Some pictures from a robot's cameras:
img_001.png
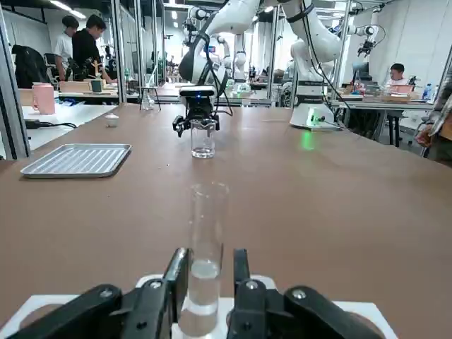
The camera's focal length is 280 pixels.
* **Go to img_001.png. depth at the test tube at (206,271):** 14.7 centimeters.
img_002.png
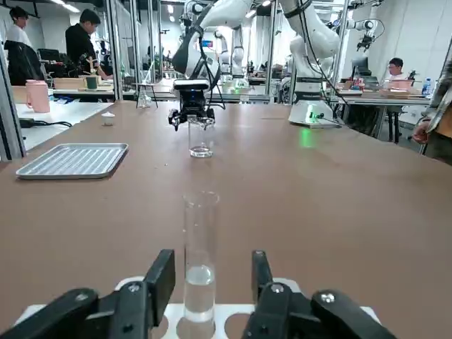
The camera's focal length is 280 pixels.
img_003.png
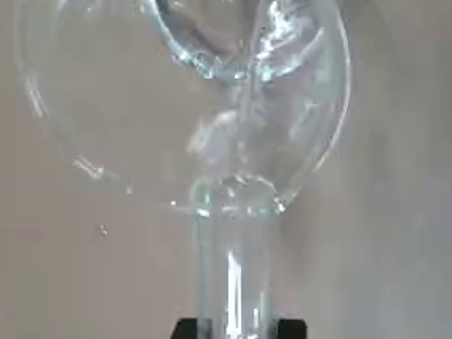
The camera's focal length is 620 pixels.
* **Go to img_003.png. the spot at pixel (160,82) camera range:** 24.9 centimeters.
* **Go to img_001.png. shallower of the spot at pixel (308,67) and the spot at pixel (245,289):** The spot at pixel (245,289).
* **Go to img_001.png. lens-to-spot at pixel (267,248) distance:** 38.9 centimeters.
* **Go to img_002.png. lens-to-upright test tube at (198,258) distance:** 14.6 centimeters.
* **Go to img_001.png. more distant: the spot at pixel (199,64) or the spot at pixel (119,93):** The spot at pixel (119,93).
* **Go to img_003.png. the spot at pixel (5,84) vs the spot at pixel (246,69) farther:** The spot at pixel (5,84).
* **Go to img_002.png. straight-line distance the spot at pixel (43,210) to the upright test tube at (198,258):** 44.4 centimeters.
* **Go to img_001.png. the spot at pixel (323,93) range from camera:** 126.4 centimeters.
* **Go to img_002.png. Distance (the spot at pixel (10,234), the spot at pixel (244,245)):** 34.4 centimeters.
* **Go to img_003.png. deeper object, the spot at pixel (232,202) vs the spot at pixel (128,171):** The spot at pixel (128,171).
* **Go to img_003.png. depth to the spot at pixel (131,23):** 24.4 centimeters.
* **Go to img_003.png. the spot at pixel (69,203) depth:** 29.2 centimeters.
